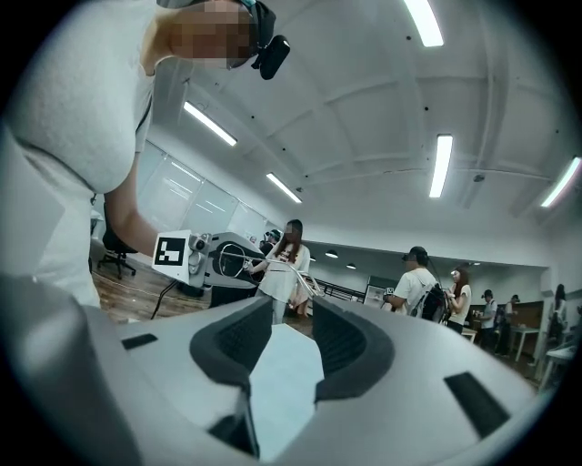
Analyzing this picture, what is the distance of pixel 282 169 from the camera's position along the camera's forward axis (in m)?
4.01

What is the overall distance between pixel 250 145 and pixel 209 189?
1751 mm

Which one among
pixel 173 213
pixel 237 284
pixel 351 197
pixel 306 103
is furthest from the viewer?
pixel 351 197

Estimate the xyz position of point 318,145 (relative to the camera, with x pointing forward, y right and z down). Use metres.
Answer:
(2.834, 0.649, -1.980)

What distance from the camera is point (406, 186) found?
2767mm

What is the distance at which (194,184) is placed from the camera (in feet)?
10.83

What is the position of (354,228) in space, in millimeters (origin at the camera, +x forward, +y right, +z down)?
(4117, 2012, -69)

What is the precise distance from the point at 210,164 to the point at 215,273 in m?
4.49

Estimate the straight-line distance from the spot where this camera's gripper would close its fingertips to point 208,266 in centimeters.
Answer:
18.5

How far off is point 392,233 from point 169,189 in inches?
243.44

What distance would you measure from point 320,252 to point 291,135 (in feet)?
14.48

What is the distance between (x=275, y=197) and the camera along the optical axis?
5.30 metres

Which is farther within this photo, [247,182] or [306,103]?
[247,182]

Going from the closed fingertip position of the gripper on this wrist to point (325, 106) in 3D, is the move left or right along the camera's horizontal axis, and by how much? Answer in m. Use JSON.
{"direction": "right", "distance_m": 0.630}

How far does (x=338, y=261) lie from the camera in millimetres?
5198

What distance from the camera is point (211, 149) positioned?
3446mm

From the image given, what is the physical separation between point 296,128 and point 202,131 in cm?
267.3

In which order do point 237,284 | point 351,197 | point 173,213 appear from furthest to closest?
point 351,197, point 173,213, point 237,284

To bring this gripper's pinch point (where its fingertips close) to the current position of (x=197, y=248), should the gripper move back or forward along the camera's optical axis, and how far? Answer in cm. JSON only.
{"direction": "forward", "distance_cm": 11.1}

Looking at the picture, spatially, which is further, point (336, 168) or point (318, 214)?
point (318, 214)

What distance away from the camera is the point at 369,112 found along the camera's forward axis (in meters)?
1.73

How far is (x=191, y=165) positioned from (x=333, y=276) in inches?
242.50

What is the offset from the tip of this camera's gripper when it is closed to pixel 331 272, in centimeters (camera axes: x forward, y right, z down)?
(520.5, 166.2, 162.8)

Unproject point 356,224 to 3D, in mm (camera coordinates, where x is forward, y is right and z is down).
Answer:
(4102, 2070, -213)

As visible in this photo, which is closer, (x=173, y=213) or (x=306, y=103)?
(x=306, y=103)

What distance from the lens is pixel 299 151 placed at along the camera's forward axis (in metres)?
3.19

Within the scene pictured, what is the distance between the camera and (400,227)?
3231mm
